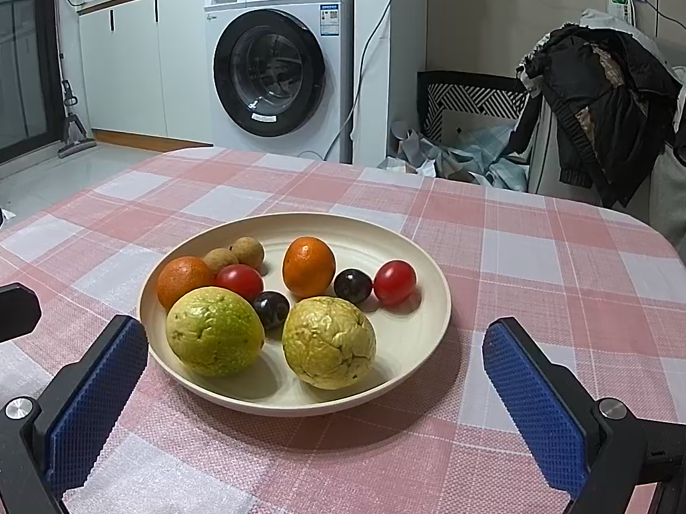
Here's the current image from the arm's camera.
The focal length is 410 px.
Operator: how wide the red tomato seen at (394, 281) is? Use inches.
Robot: 1.2 inches.
Operator: Is the cream plate or is the pink-and-white checked cloth the farther one from the camera?
Robot: The cream plate.
